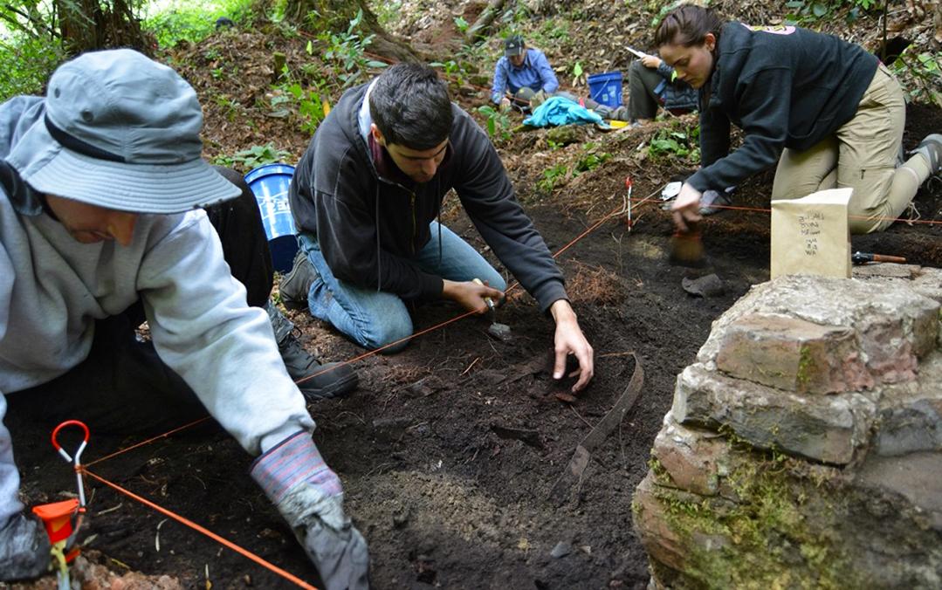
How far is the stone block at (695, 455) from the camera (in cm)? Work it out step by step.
Edge pixels: (654, 440), (727, 475)
Physical size ≈ 17.5 cm
Apparent size = √((727 − 654)² + (475 − 440)²) = 81 px
Focal length ≈ 690 px
Depth = focal length × physical size ÷ apparent size = 690 × 17.5 ÷ 81 = 149.1 cm
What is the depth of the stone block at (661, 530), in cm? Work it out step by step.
Edge pixels: (639, 484), (682, 570)
Physical size ≈ 21.9 cm
Apparent size = √((682 − 639)² + (570 − 484)²) = 96 px
Depth = focal length × physical size ÷ apparent size = 690 × 21.9 ÷ 96 = 157.4 cm
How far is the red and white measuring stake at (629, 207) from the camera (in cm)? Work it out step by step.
Edge pixels: (629, 176), (629, 231)
Physical size ≈ 34.1 cm
Apparent size = 231 − 176 = 55 px
Depth = focal length × physical size ÷ apparent size = 690 × 34.1 ÷ 55 = 427.8 cm
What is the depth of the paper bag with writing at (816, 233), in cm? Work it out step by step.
Edge pixels: (823, 190), (823, 277)
Physical size ≈ 23.2 cm
Apparent size = 277 − 190 = 87 px
Depth = focal length × physical size ÷ apparent size = 690 × 23.2 ÷ 87 = 184.0 cm
